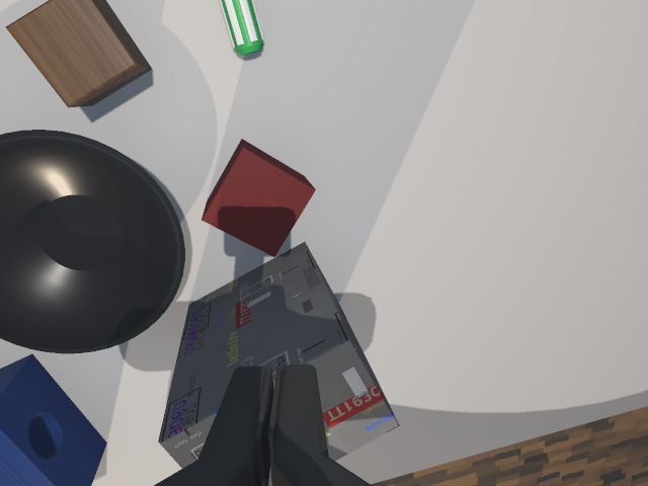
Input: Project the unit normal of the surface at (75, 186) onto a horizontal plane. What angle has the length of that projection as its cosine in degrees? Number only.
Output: 64
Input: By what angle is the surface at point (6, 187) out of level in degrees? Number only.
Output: 33
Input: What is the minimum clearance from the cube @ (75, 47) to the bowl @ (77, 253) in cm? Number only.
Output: 1.4
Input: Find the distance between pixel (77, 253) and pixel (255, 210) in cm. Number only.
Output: 13.1
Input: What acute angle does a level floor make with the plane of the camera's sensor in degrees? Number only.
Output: 22
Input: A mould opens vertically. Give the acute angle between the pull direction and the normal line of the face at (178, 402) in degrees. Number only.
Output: 90
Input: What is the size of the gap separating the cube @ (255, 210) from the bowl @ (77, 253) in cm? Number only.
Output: 1.4
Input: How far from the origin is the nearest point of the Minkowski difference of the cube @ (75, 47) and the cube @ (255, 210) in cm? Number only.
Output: 6.6
